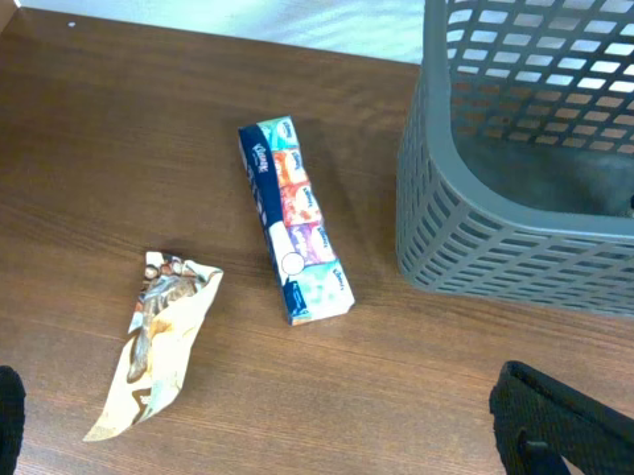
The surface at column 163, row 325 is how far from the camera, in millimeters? 448 mm
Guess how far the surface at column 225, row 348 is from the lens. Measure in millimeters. 496 mm
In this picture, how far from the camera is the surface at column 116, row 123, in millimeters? 616 mm
